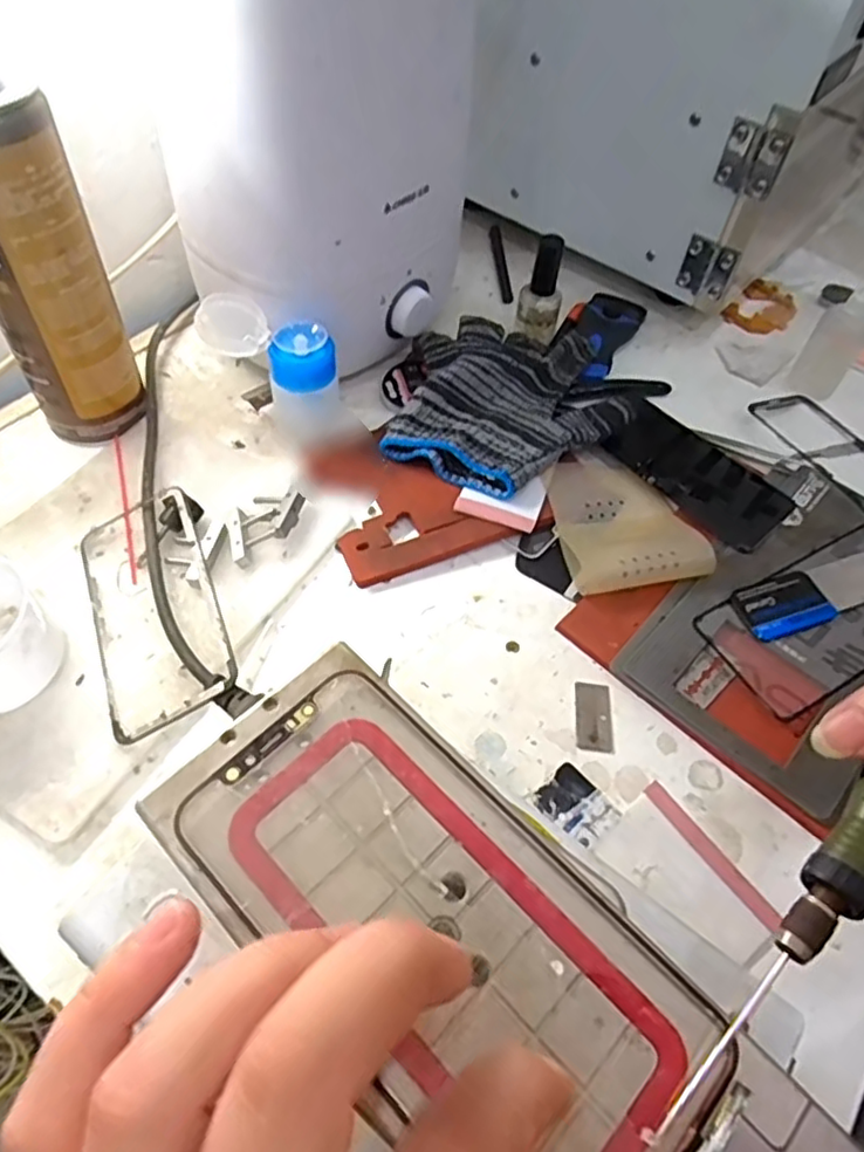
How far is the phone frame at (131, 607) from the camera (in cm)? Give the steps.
Edges: (127, 506), (181, 718)
Actual span ≈ 11.8 cm
Span in the image = √((181 − 127)² + (718 − 506)²) = 219 px
Focal length ≈ 720 px
Depth = focal length × actual span ÷ span in the image = 720 × 11.8 ÷ 219 = 38.8 cm
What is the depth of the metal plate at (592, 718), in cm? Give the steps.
Edges: (593, 683), (594, 752)
Actual span ≈ 3.6 cm
Span in the image = √((594 − 593)² + (752 − 683)²) = 69 px
Depth = focal length × actual span ÷ span in the image = 720 × 3.6 ÷ 69 = 37.6 cm
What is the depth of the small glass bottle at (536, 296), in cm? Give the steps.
Edges: (551, 234), (532, 340)
Actual span ≈ 8.0 cm
Span in the image = √((551 − 532)² + (340 − 234)²) = 108 px
Depth = focal length × actual span ÷ span in the image = 720 × 8.0 ÷ 108 = 53.3 cm
